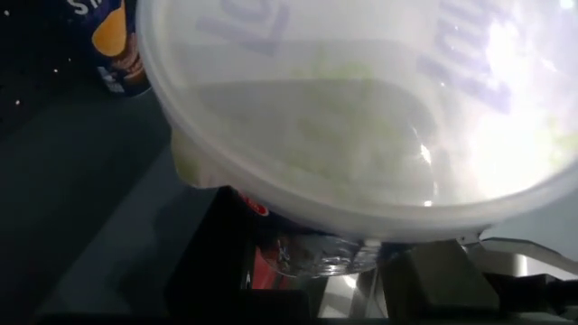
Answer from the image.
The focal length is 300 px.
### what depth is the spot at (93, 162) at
30.2 cm

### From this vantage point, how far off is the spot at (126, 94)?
33.1 cm

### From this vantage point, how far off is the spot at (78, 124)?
32.0 cm

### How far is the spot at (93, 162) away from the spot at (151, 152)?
5.6 cm

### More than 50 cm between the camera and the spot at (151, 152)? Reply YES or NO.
NO

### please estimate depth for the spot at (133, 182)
29.8 cm

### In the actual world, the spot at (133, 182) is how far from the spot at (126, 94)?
10.6 cm

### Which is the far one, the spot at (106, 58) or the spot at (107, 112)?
the spot at (107, 112)

